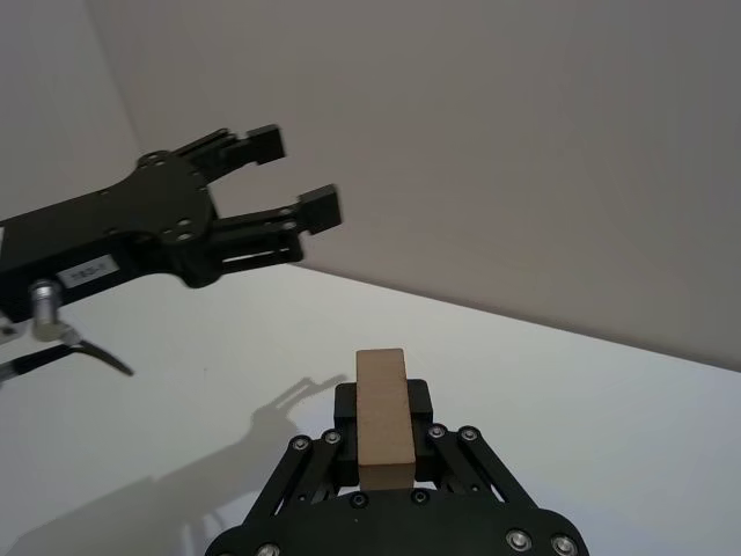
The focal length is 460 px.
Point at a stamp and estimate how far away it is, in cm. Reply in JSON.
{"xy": [380, 417], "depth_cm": 15.0}
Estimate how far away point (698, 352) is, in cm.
37.3
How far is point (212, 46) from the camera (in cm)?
49.1
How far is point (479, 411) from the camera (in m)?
0.359
